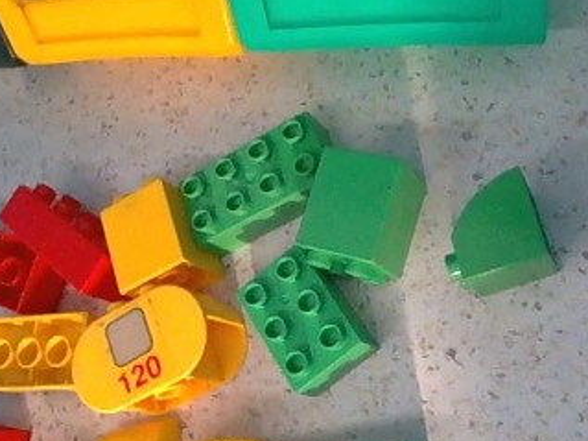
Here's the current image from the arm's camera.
Estimate the distance between the camera and the spot at (190, 82). Tell me briefly.
Answer: Estimated at 34.8cm.
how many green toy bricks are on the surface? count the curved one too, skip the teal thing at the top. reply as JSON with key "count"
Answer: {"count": 4}
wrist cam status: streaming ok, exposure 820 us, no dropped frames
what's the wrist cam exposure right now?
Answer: 820 us
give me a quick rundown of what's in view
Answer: Toy building bricks in green, yellow and red are lying loose on a pale speckled surface. The edges of a yellow and a teal plastic item, which look like bins or trays, show along the top. One rounded yellow piece has a number printed on it.
Say the depth of the green legos near (301, 318). Tell me briefly.
Answer: Roughly 26.7cm.
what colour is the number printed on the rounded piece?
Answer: The printed number is red.
